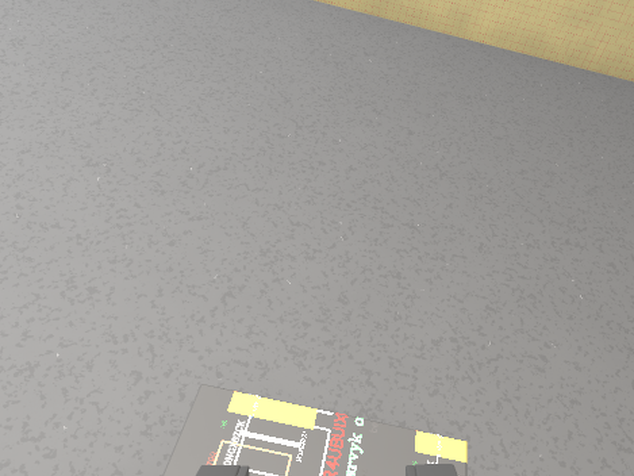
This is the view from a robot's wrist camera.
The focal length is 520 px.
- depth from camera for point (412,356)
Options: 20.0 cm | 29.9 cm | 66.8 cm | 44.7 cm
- 29.9 cm
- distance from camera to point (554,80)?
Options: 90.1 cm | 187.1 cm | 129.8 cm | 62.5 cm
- 62.5 cm
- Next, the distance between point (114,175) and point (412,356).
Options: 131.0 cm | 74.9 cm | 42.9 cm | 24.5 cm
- 24.5 cm
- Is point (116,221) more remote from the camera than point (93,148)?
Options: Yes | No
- No
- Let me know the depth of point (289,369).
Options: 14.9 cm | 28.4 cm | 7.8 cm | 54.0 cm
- 28.4 cm
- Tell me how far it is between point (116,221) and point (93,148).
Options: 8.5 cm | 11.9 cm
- 8.5 cm
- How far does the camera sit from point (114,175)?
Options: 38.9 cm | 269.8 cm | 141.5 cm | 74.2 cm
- 38.9 cm
